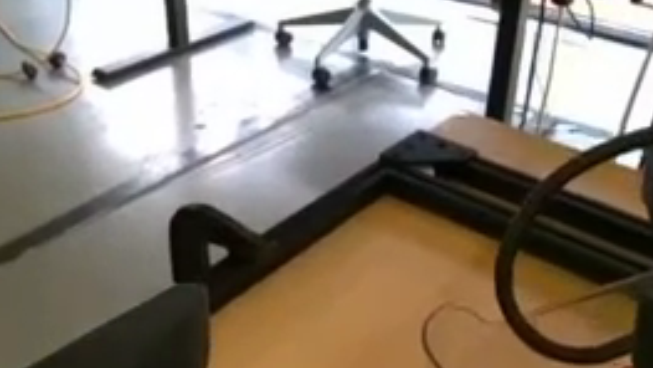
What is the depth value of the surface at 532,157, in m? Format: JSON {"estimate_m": 0.70}
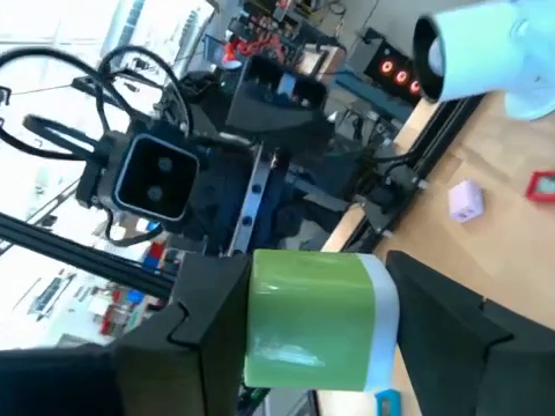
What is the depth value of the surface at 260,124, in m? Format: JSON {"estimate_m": 0.20}
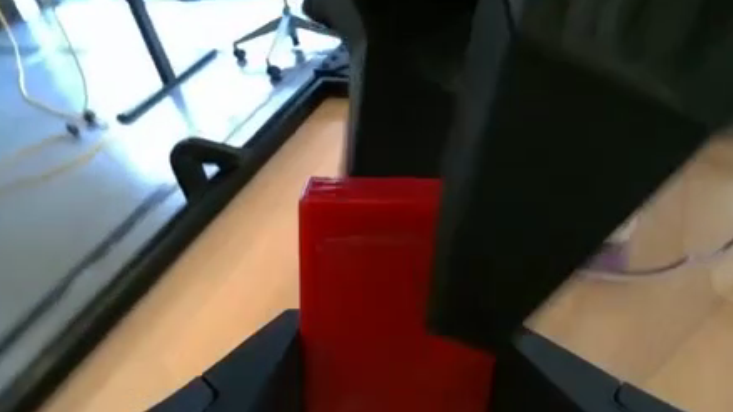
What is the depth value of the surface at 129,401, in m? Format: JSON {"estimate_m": 0.32}
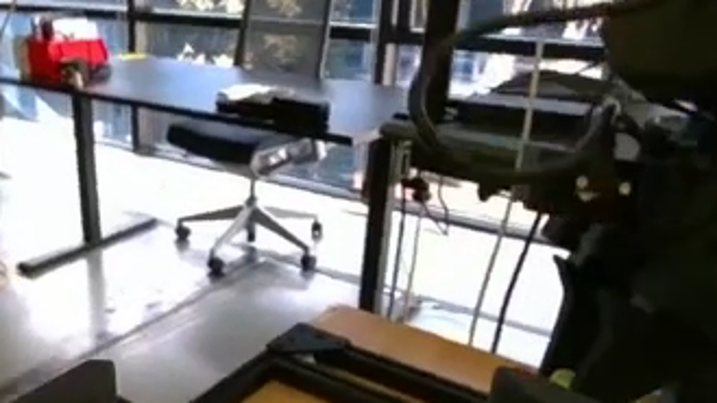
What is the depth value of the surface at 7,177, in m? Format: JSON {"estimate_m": 3.76}
